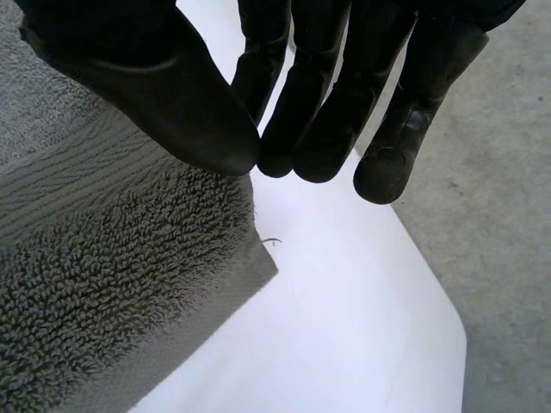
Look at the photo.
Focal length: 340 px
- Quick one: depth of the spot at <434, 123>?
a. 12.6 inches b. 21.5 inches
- b
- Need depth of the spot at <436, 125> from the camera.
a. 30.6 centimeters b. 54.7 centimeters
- b
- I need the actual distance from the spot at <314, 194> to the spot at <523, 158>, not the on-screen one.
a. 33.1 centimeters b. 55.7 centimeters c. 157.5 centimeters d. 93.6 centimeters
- a
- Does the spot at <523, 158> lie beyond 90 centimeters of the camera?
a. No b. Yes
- a
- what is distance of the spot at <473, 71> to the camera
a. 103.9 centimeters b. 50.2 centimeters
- b
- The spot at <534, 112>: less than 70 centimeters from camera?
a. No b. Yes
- b
